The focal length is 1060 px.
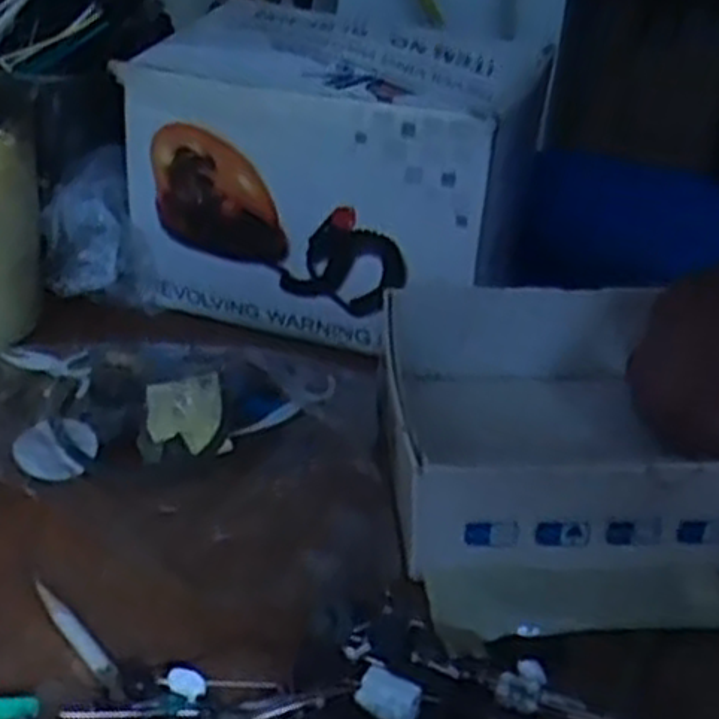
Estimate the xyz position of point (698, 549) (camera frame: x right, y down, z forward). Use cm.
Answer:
(13.4, 7.5, 43.6)

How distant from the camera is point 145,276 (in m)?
0.605

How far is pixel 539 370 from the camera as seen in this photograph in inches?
22.16

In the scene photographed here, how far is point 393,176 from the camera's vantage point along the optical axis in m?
0.519

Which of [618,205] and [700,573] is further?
[618,205]

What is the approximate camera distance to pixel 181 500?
46.5 centimetres

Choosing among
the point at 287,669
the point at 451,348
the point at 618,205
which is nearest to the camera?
the point at 287,669

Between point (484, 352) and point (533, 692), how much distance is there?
0.691ft

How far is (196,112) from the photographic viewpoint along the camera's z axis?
0.532 metres

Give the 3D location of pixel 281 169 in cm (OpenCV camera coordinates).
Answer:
(-4.0, -9.7, 53.3)

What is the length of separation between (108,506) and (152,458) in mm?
33

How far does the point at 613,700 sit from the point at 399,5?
0.496m

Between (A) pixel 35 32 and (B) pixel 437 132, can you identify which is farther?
(A) pixel 35 32

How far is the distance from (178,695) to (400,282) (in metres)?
0.255

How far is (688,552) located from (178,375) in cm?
23.5

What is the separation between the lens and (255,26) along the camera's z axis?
59.9 centimetres

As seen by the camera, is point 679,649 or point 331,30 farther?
point 331,30

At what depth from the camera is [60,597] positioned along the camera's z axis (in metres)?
0.412

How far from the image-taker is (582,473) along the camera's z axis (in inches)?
16.42

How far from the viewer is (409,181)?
520 millimetres

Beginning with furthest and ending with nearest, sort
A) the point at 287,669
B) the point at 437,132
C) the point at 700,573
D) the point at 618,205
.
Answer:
the point at 618,205, the point at 437,132, the point at 700,573, the point at 287,669

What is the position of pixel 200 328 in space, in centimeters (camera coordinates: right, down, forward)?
(-9.3, -1.8, 61.0)

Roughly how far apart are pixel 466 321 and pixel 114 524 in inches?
8.35
